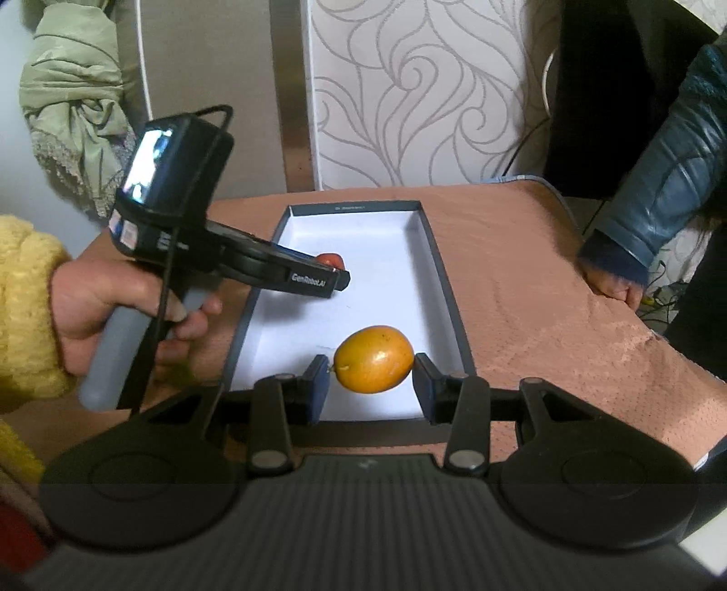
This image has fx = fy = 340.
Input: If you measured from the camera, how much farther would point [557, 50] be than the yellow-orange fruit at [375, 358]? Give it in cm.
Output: 30.1
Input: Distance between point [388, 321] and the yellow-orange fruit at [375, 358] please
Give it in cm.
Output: 17.8
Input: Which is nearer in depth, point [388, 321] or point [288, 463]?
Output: point [288, 463]
